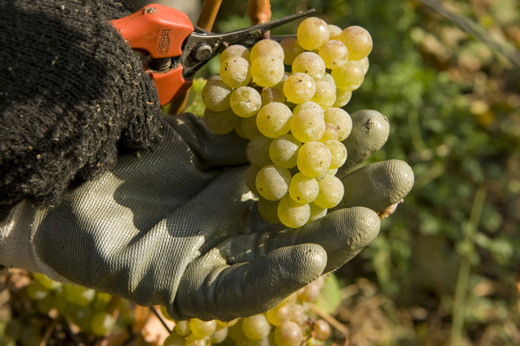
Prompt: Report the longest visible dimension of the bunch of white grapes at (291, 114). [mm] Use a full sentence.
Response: A ruler laid along the bunch of white grapes at (291, 114) would read about 84mm.

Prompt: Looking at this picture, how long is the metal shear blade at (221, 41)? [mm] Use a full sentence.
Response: The longest measurement of the metal shear blade at (221, 41) is around 59mm.

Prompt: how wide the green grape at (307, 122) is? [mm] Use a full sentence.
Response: The true width of the green grape at (307, 122) is 16mm.

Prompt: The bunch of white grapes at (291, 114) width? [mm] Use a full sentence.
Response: Edge to edge, the bunch of white grapes at (291, 114) spans 60mm.

